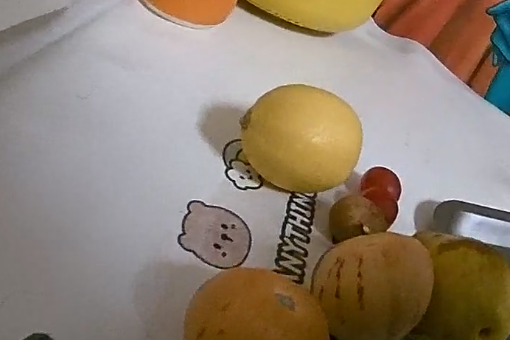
Prompt: Is the width of the lemon at pixel column 301, row 133 above 10 centimetres?
Response: Nope.

Prompt: Estimate how far from the lens the lemon at pixel column 301, row 133 is.
Response: 25 centimetres.

Prompt: Find the distance between the yellow pear at pixel column 472, row 310 and the lemon at pixel column 301, row 133.
Response: 11 centimetres.

